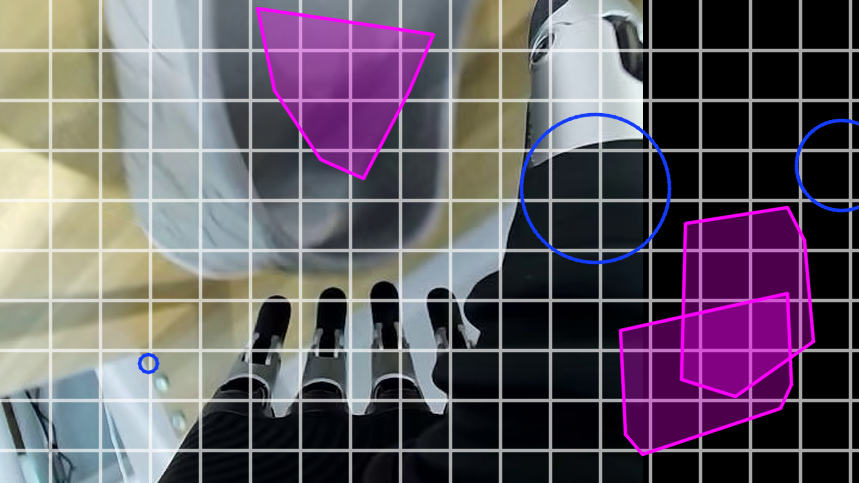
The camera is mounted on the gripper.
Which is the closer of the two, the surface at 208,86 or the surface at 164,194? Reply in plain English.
Between the surface at 208,86 and the surface at 164,194, the lens is nearest to the surface at 208,86.

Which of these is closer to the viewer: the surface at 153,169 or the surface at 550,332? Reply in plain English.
For the surface at 153,169 versus the surface at 550,332, closer to the camera is the surface at 550,332.

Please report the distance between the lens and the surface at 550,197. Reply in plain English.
The distance between the lens and the surface at 550,197 is 6.0 cm.

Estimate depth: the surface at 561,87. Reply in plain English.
The camera is separated from the surface at 561,87 by 6.7 cm.

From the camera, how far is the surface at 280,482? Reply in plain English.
Seen from the camera, the surface at 280,482 lies at a depth of 6.6 cm.

